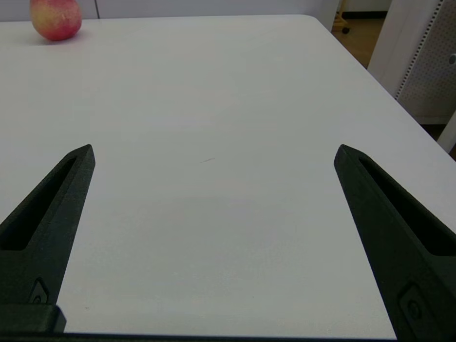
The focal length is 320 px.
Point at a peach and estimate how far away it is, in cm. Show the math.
Location: (55, 14)
Edge pixels: (30, 16), (81, 16)
Span in pixels = 81 - 30 = 51 px
Physical span ≈ 7.9 cm
Distance from the camera = focal length · physical span / span in pixels = 320 · 7.9 / 51 = 49.6 cm
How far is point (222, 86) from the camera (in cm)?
41.6
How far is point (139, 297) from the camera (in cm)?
21.2
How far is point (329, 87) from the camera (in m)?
0.413
